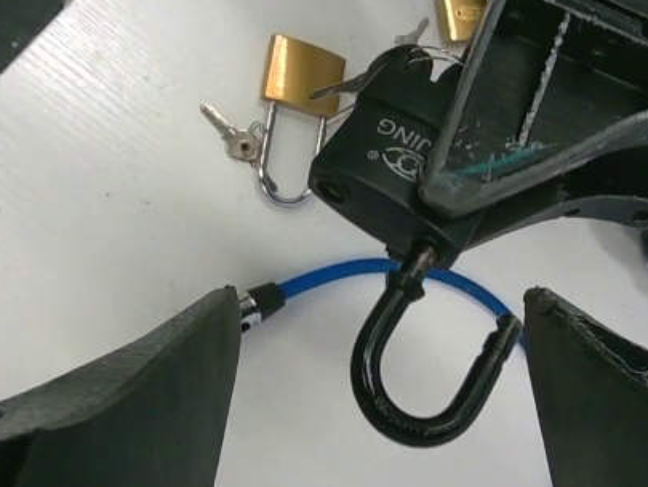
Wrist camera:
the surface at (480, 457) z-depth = 0.54 metres
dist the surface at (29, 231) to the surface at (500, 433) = 0.41 metres
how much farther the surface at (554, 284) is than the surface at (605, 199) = 0.35 metres
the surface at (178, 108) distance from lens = 0.41 metres
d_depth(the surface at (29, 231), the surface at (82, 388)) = 0.28 metres
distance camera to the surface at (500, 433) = 0.55 metres
